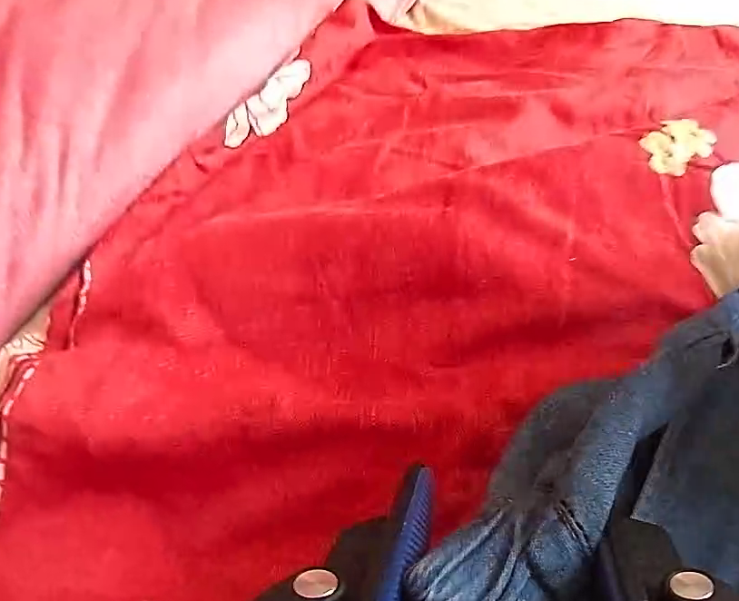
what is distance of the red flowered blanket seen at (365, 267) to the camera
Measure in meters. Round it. 0.21 meters
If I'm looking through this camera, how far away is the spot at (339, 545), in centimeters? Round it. 9 centimeters
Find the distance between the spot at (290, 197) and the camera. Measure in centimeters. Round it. 29 centimeters
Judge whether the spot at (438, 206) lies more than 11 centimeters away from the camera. yep
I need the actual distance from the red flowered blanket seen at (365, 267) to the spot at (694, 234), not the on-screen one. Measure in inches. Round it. 5 inches
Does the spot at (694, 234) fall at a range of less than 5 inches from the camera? nope
